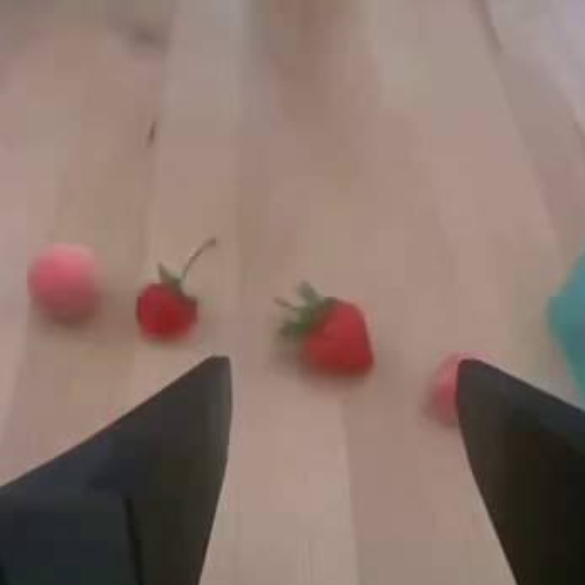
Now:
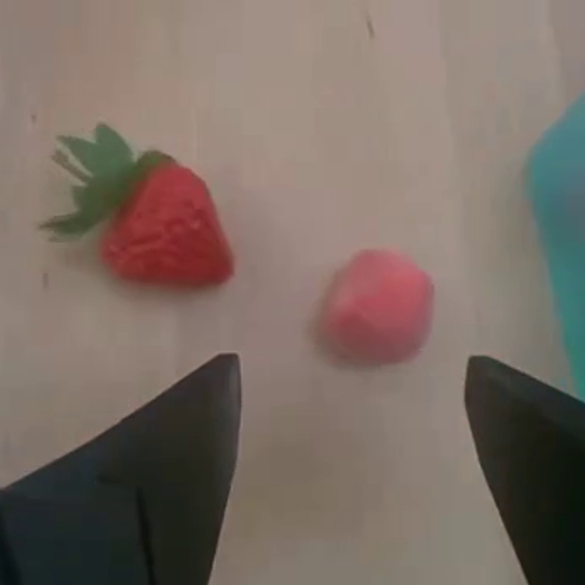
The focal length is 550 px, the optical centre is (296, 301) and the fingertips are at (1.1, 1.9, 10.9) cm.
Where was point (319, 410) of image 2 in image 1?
[426, 455]
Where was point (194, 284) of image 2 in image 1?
[355, 368]
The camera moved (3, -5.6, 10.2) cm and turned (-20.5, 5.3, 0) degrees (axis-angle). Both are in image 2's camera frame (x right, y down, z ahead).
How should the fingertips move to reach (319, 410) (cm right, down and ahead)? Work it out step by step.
Same point in image 1: (426, 455)
Lens distortion: small
Without the rotation = (426, 455) rotated by (20.5, -5.3, 0) degrees = (369, 253)
Disparity in y = 253 - 410 = -157 px
Pixels from centre = 253 - 301 = -48 px
Depth = (focal length · move down - pixels from centre · move ahead) / disparity = (550 · (-5.6) - (-48) · 10.2) / (-157) = (-3080 - (-489.6)) / (-157) = -2590.4 / (-157) = 16.5 cm
Right of the camera = (x - centre x) · depth / focal length = (319 - 296) · 16.5 / 550 = 0.7 cm
Down from the camera = (y - centre y) · depth / focal length = (410 - 301) · 16.5 / 550 = 3.3 cm
From the fingertips = (right, down, depth) - fingertips = (0.7, 3.3, 16.5) - (1.1, 1.9, 10.9) = (-0.4, 1.4, 5.6) cm
Would the fingertips close on that exact spot? no
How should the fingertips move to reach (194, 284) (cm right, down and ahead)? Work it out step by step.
Same point in image 1: (355, 368)
Lens distortion: small
Without the rotation = (355, 368) rotated by (20.5, -5.3, 0) degrees = (304, 168)
Disparity in y = 168 - 284 = -116 px
Pixels from centre = 168 - 301 = -133 px
Depth = (focal length · move down - pixels from centre · move ahead) / disparity = (550 · (-5.6) - (-133) · 10.2) / (-116) = (-3080 - (-1356.6)) / (-116) = -1723.4 / (-116) = 14.9 cm
Right of the camera = (x - centre x) · depth / focal length = (194 - 296) · 14.9 / 550 = -2.8 cm
Down from the camera = (y - centre y) · depth / focal length = (284 - 301) · 14.9 / 550 = -0.5 cm
From the fingertips = (right, down, depth) - fingertips = (-2.8, -0.5, 14.9) - (1.1, 1.9, 10.9) = (-3.9, -2.4, 4.0) cm
Would the fingertips close on that exact spot? no
